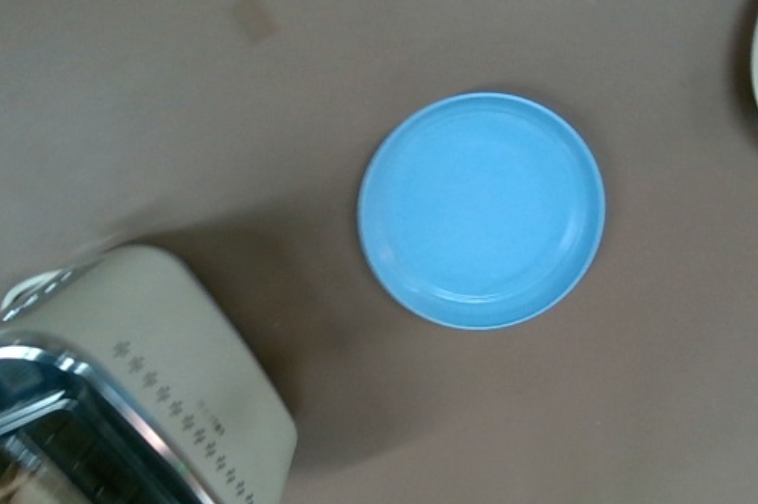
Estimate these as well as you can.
If you had to point to where the toaster is, would you point right or left of centre?
Left
For someone behind the camera facing the same way, is the toaster on their right-hand side?
No
